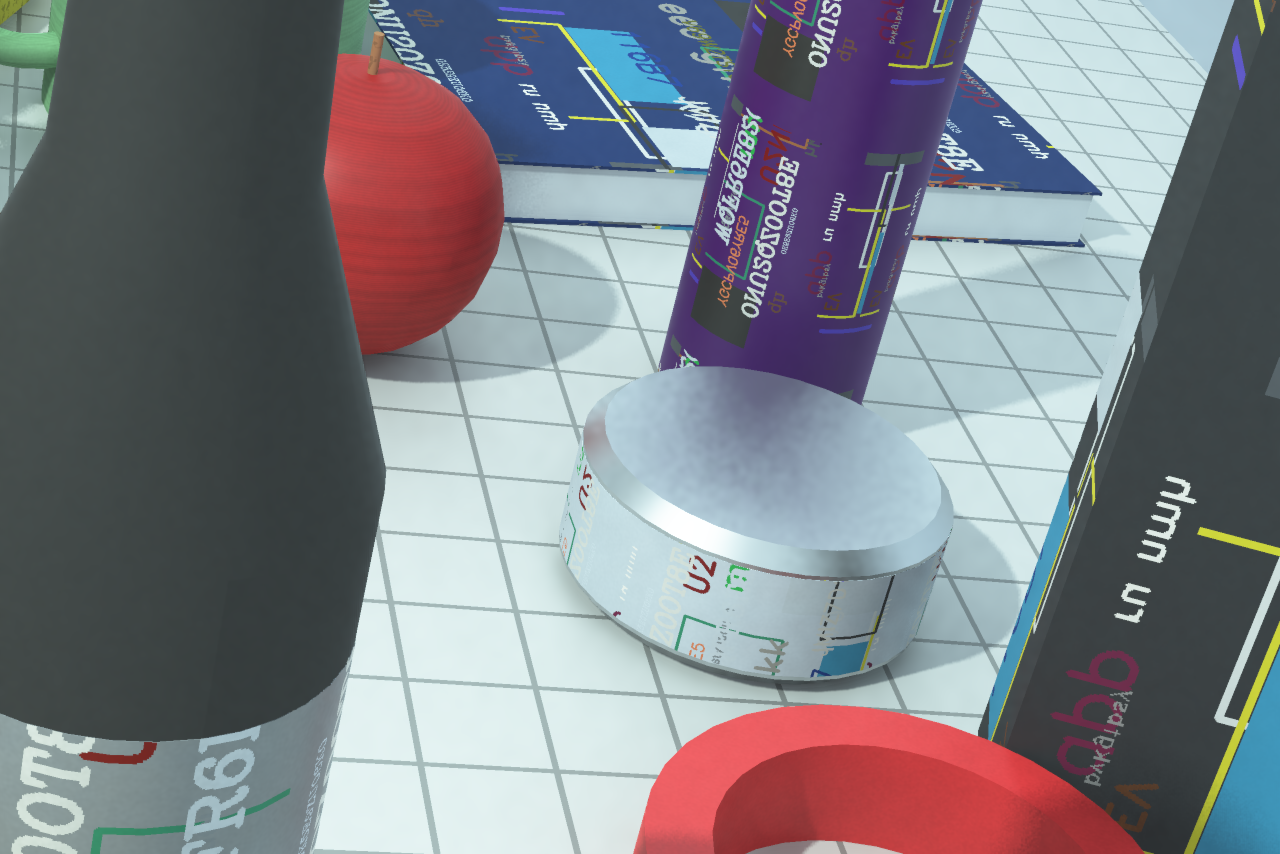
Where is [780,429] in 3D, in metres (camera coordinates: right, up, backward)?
(0.032, -0.001, -0.570)

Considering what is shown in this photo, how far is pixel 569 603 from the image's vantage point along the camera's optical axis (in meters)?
0.554

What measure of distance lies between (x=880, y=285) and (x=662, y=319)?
8.7 centimetres

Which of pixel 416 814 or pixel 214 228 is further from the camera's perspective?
pixel 416 814

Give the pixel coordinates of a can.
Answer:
(754, 524)

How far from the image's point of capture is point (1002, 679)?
1.734ft

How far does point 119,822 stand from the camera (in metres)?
0.302

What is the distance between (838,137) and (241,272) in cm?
32.4

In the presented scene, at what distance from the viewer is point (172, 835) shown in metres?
0.306

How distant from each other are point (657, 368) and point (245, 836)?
1.172 feet

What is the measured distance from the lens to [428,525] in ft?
1.868

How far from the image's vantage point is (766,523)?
0.533m

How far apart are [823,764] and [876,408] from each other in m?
0.194

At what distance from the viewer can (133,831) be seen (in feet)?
0.995

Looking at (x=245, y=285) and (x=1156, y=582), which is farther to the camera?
(x=1156, y=582)

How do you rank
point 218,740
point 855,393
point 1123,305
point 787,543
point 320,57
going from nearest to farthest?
point 320,57, point 218,740, point 787,543, point 855,393, point 1123,305

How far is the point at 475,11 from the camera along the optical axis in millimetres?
803

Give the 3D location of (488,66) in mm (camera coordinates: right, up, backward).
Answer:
(-46, 109, -765)
